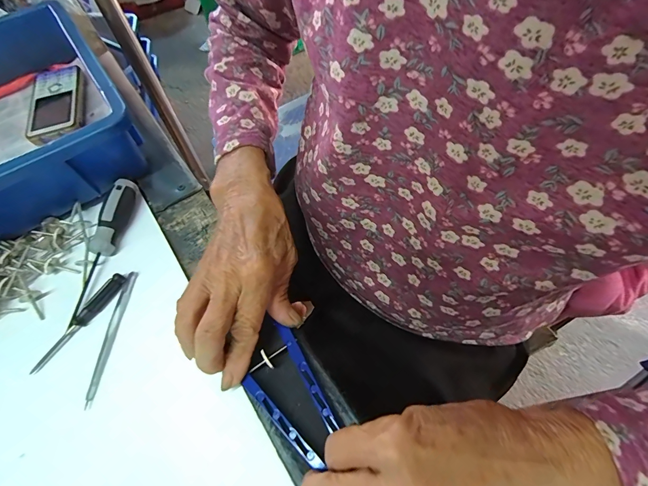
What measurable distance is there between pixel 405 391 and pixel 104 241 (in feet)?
1.024

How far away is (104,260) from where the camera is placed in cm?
30.4

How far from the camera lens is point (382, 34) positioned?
15.9 cm

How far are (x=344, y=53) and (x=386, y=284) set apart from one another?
0.183m

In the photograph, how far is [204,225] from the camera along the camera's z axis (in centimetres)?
32.0

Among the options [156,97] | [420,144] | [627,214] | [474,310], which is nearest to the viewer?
[627,214]

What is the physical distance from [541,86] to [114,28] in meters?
0.831

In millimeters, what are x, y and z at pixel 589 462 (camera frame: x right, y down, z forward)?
(114, 94, 140)

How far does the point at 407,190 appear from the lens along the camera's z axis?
225mm

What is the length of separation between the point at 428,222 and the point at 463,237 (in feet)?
0.078

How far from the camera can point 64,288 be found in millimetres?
296

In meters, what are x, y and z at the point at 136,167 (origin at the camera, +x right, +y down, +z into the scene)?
(-0.199, -0.079, 0.344)

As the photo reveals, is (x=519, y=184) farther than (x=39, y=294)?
No

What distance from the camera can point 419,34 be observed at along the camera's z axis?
156 mm

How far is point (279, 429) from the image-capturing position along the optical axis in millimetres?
211

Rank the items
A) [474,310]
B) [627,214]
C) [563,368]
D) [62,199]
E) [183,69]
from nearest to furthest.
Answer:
[627,214] < [474,310] < [62,199] < [563,368] < [183,69]

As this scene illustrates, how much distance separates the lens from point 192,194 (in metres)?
0.338

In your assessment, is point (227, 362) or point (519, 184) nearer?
point (519, 184)

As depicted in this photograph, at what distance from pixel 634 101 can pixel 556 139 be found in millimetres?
26

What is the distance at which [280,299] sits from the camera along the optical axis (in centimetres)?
23.1

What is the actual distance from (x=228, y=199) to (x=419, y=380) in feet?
0.786

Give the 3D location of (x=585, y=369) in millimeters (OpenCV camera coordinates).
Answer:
(703, 340, 875)

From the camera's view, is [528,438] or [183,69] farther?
[183,69]
